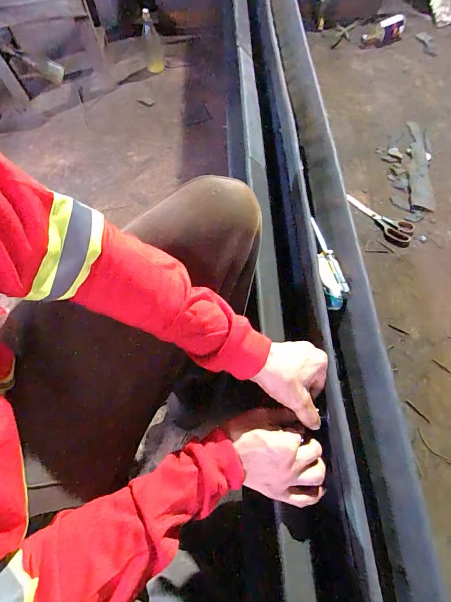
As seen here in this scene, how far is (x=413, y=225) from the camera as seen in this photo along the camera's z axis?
85.7 centimetres

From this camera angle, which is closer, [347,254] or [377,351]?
[377,351]

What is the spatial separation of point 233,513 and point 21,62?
159.3cm

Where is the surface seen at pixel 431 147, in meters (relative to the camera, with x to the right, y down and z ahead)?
(0.646, -0.479, 0.989)

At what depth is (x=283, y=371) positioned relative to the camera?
33.0 cm

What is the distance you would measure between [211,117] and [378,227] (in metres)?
0.708

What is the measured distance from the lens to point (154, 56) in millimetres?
1213

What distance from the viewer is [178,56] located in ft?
4.131

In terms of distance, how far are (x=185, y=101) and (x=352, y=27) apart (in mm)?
748

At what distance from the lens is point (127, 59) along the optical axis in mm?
1212

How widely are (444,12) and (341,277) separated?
4.970 ft

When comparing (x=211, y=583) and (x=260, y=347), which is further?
(x=211, y=583)

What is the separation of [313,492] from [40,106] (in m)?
1.461

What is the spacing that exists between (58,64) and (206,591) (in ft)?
5.346

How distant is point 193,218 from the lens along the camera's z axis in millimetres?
367

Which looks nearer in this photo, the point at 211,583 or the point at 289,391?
the point at 289,391

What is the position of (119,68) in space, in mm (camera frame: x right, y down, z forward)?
(-410, -894, 1217)

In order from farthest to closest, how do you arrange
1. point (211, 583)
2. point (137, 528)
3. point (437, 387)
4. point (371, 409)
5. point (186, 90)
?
point (186, 90)
point (437, 387)
point (211, 583)
point (371, 409)
point (137, 528)

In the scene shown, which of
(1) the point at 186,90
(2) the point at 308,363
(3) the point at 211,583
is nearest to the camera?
(2) the point at 308,363

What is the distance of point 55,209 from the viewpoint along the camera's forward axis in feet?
0.814

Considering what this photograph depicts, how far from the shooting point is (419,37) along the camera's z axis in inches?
48.47

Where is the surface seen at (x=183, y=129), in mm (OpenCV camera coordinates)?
(-149, -613, 1130)

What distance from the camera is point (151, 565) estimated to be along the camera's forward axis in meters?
0.280
